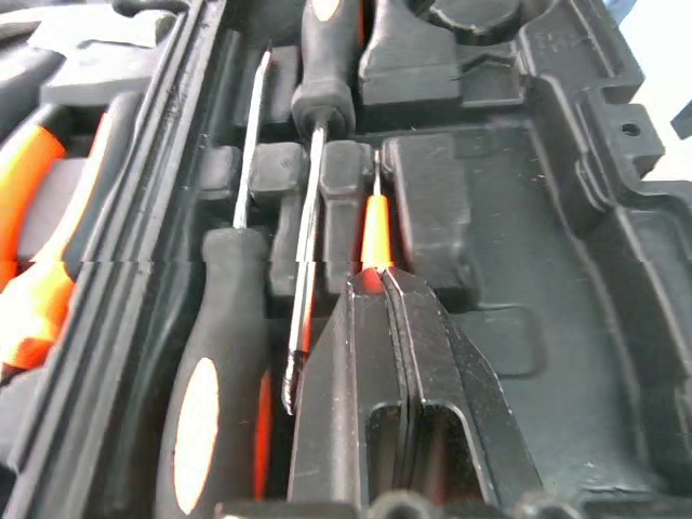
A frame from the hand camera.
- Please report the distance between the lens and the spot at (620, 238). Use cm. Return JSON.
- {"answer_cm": 10.8}
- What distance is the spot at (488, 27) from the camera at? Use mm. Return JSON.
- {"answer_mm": 162}
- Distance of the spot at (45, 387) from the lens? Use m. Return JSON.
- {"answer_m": 0.098}
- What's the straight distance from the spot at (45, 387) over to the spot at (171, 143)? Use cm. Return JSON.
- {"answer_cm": 7.9}
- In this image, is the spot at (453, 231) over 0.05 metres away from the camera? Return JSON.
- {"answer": true}
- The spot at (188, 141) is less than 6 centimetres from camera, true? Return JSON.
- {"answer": false}
